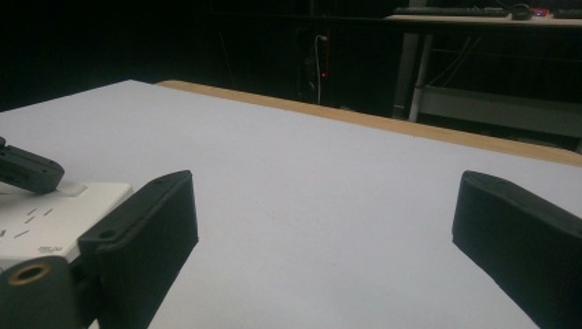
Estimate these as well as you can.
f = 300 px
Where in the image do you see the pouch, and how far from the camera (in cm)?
No pouch in view, so I can't say.
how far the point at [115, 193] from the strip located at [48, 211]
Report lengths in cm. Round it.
About 5 cm.
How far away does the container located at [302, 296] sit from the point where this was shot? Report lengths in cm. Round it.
No container in view, so I can't say.
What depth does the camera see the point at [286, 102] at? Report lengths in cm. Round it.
About 57 cm.
